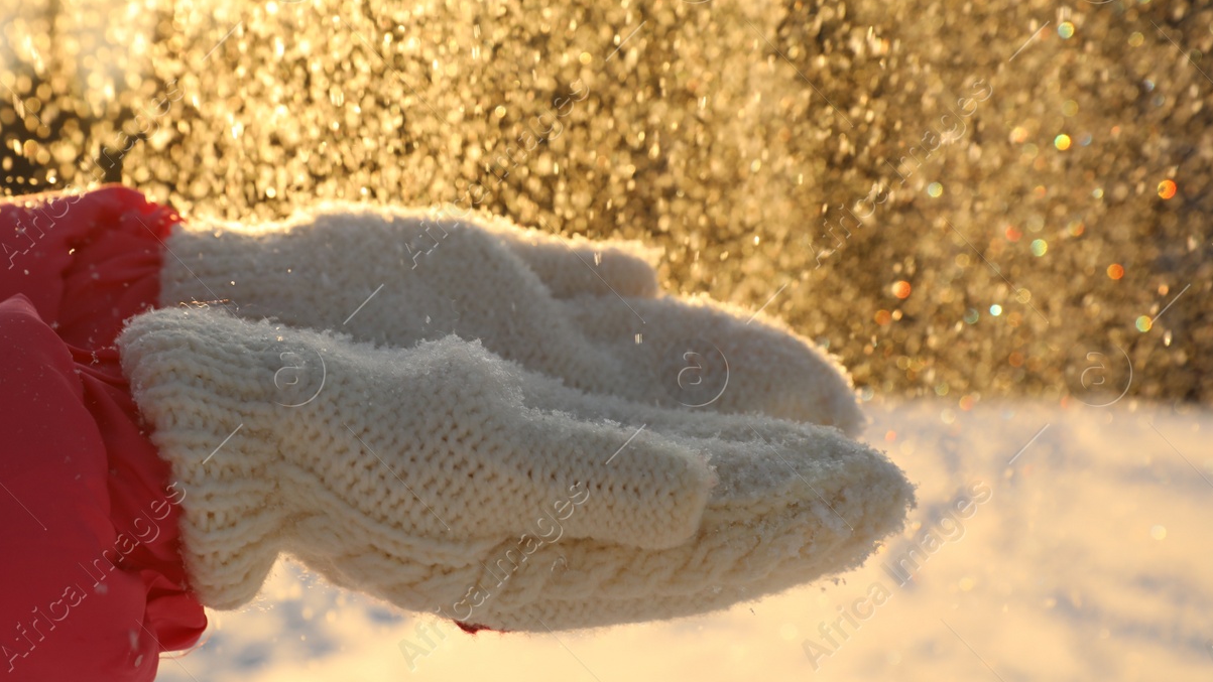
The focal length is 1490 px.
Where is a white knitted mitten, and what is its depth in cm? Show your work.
Position in the image: (487, 481)
Endpoints: (145, 416), (887, 532)
Apparent size = sqrt((887 - 145)^2 + (532 - 416)^2) = 751 px
Physical size ≈ 22.0 cm
Depth = focal length * physical size / apparent size = 1490 * 22.0 / 751 = 43.6 cm
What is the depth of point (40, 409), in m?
0.402
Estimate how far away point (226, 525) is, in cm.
42.5
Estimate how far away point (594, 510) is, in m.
0.430
